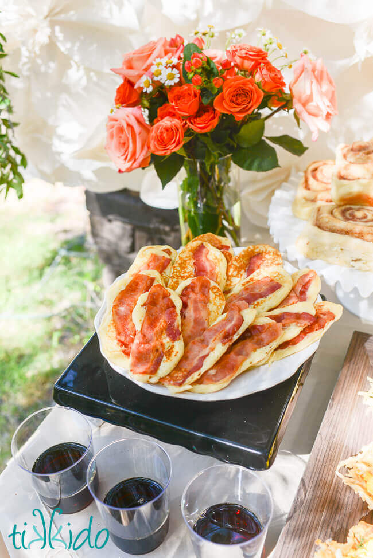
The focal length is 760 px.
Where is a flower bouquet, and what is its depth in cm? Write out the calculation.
Location: (212, 118)
Opposite edges: (111, 158), (327, 74)
Size in pixels = √((327 - 111)² + (158 - 74)²) = 232 px
Actual size ≈ 30.2 cm
Depth = focal length · actual size / size in pixels = 760 · 30.2 / 232 = 98.9 cm
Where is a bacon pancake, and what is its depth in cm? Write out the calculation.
Location: (156, 334)
Opposite edges: (150, 382), (162, 285)
Size in pixels = √((162 - 150)² + (382 - 285)²) = 98 px
Actual size ≈ 10.9 cm
Depth = focal length · actual size / size in pixels = 760 · 10.9 / 98 = 84.5 cm
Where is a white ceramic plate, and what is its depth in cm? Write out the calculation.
Location: (242, 380)
Opposite edges: (111, 366), (297, 368)
Size in pixels = √((297 - 111)² + (368 - 366)²) = 186 px
Actual size ≈ 20.5 cm
Depth = focal length · actual size / size in pixels = 760 · 20.5 / 186 = 83.8 cm
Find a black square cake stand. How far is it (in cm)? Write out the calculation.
Location: (179, 416)
Opposite edges: (55, 384), (283, 432)
Size in pixels = √((283 - 55)² + (432 - 384)²) = 233 px
Actual size ≈ 25.7 cm
Depth = focal length · actual size / size in pixels = 760 · 25.7 / 233 = 83.8 cm
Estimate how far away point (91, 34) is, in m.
1.27
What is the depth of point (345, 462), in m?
0.81
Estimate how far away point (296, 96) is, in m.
0.96
